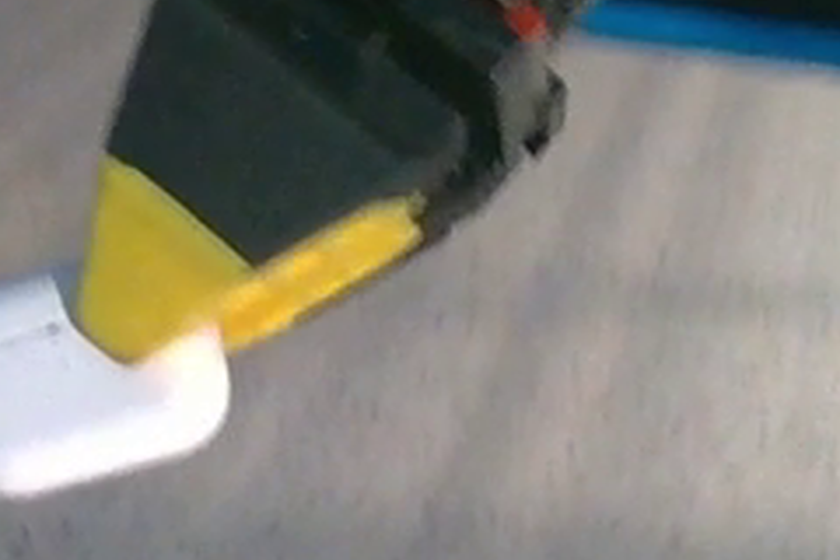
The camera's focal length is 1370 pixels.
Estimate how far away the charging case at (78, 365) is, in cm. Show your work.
Actual size ≈ 4.4 cm
Opposite edges: (55, 275), (108, 478)
Apparent size = √((108 - 55)² + (478 - 275)²) = 210 px
Distance from the camera = focal length · actual size / apparent size = 1370 · 4.4 / 210 = 28.7 cm
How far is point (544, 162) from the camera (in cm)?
52.3
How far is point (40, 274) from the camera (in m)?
0.286
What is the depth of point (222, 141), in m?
0.241
